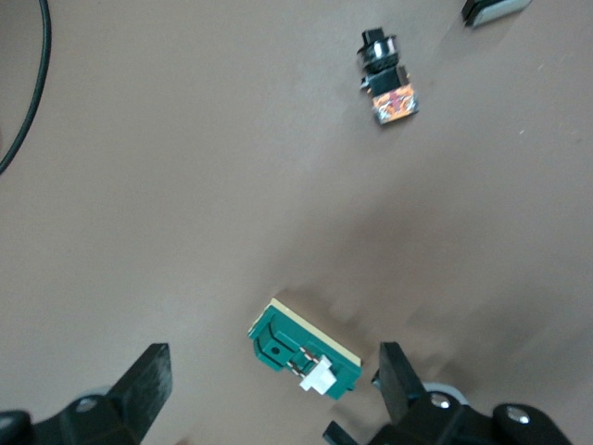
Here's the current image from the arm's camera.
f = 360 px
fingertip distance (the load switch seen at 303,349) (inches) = 8.0
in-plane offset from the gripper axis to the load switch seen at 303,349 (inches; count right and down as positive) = 0.7, 3.4
